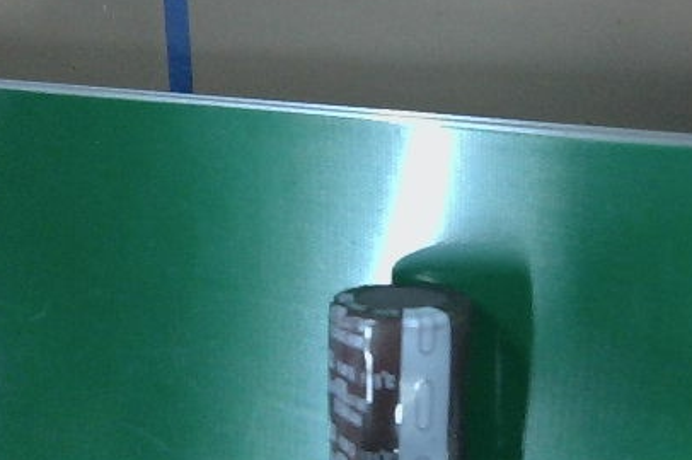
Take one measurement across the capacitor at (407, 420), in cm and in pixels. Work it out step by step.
Real size ~ 2.7 cm
Opposite edges: (331, 420), (459, 420)
Size in the image = 459 - 331 = 128 px
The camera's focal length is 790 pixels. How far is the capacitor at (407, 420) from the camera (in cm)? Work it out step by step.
Depth = focal length * real size / size in the image = 790 * 2.7 / 128 = 16.7 cm
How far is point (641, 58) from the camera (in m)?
0.21
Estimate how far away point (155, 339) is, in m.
0.21
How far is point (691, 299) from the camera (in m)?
0.15
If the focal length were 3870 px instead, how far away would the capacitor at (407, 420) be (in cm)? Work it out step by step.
Depth = focal length * real size / size in the image = 3870 * 2.7 / 128 = 81.6 cm
